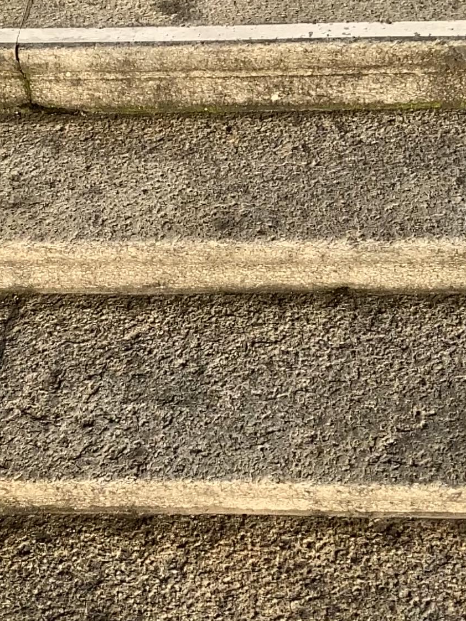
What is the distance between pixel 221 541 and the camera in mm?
1210

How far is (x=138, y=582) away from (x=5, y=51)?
826mm

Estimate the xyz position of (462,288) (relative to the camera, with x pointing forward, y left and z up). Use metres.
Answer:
(1.34, -0.34, 0.03)

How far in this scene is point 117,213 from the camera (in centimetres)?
128

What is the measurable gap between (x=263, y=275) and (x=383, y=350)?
201 mm

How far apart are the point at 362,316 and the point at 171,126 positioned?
0.45 meters

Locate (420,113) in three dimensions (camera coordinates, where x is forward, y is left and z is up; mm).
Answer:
(1469, -311, 327)

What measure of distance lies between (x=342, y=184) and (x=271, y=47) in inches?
9.9

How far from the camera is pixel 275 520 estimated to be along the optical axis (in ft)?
4.05

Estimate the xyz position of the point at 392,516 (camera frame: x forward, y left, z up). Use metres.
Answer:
(1.23, -0.21, -0.28)

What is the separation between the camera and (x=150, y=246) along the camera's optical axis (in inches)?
48.8

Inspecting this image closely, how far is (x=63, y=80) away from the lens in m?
1.41

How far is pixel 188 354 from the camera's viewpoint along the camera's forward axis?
1266mm

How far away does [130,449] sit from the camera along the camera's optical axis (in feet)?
3.75

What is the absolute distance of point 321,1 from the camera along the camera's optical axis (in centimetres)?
147

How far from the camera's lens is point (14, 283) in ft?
4.31
